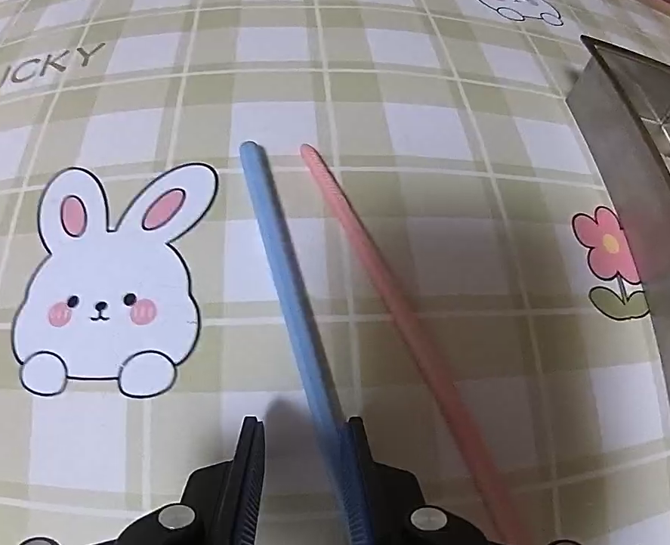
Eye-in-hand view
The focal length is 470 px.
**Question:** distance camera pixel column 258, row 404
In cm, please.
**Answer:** 13.5 cm.

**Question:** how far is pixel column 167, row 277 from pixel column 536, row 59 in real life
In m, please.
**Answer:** 0.234 m.

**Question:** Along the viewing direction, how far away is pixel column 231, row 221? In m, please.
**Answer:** 0.162 m.

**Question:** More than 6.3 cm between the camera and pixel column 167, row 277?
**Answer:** Yes.

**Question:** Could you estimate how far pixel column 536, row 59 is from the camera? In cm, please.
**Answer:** 23.5 cm.

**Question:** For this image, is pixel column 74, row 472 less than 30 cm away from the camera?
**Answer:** Yes.

